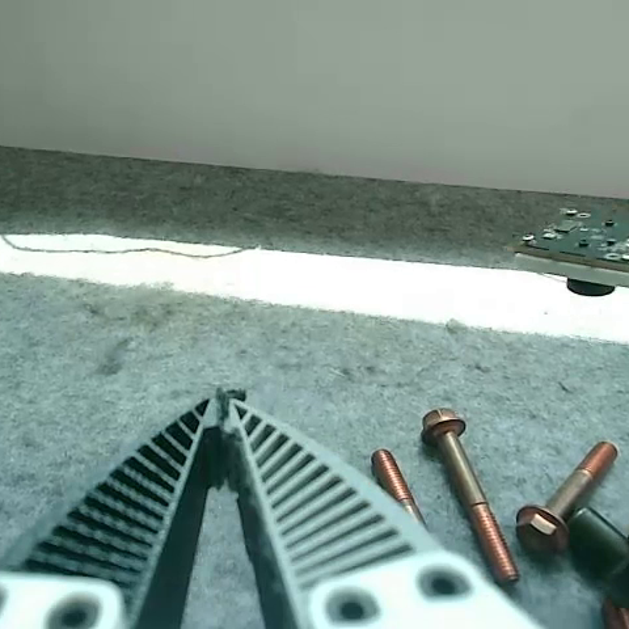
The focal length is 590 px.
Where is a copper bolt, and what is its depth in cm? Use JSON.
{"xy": [443, 426], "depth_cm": 26.5}
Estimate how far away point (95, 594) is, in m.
0.071
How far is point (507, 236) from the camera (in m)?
0.418
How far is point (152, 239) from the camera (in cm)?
38.6
